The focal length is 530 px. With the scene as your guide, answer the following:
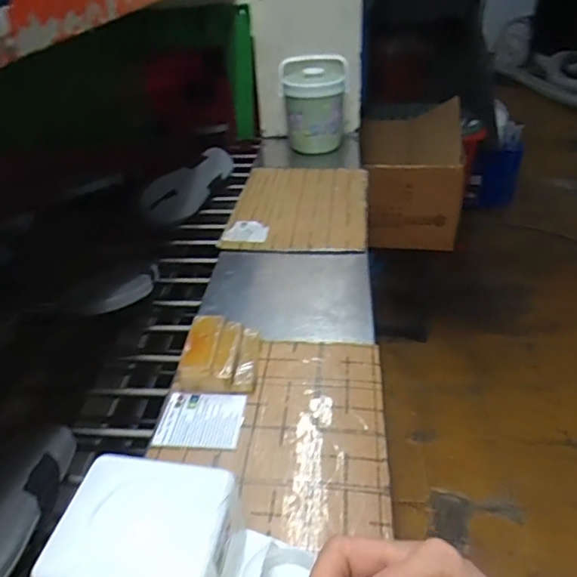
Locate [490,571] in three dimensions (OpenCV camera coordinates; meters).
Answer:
(0.469, 0.657, 1.230)

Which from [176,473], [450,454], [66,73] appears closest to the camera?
[176,473]

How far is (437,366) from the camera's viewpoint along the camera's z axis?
184.2 cm

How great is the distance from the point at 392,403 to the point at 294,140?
84.3 centimetres

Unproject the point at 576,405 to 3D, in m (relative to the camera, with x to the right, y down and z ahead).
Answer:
(0.887, 0.359, 1.629)

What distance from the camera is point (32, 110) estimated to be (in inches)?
46.77

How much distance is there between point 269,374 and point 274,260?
0.27 metres

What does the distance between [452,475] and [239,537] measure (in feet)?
3.80

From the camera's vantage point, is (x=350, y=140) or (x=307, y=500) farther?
(x=350, y=140)

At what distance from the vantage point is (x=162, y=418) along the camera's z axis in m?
0.57

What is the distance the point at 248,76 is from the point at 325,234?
620 millimetres

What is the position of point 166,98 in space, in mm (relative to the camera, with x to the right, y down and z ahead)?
(-334, -519, 1447)

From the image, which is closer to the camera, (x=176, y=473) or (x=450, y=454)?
(x=176, y=473)

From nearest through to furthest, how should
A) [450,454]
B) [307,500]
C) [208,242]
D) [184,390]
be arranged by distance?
[307,500] → [184,390] → [208,242] → [450,454]

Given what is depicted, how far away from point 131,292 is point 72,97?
68.8 cm

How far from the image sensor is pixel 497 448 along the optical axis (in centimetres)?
149.2

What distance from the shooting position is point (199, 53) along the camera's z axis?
130.3 centimetres

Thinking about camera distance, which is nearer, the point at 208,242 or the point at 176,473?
the point at 176,473

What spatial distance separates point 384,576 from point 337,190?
879mm

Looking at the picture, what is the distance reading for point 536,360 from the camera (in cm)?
196.1

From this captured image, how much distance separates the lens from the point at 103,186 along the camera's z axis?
44.48 inches

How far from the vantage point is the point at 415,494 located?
1.38 meters

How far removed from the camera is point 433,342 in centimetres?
193.9
